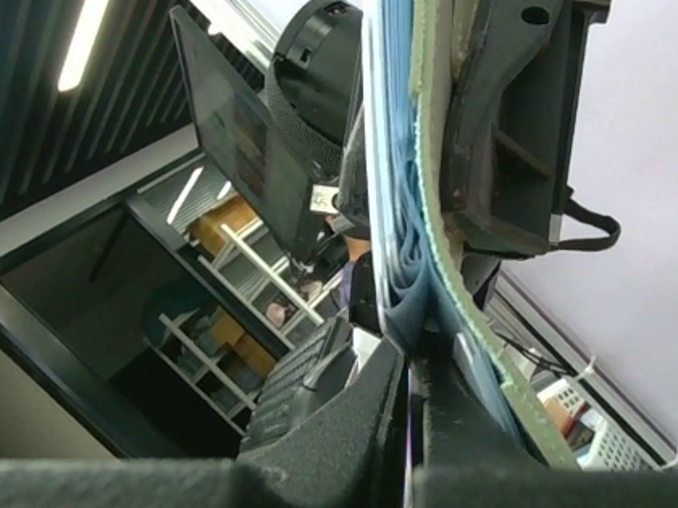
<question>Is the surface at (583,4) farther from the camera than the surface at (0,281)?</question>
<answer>No</answer>
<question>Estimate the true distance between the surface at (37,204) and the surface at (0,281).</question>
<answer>0.50 m</answer>
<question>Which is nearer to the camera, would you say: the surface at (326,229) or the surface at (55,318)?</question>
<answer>The surface at (326,229)</answer>
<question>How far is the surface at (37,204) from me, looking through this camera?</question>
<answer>4.44 m</answer>
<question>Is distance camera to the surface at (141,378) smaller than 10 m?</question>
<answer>Yes</answer>
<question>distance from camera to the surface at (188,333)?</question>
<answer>4.69 m</answer>
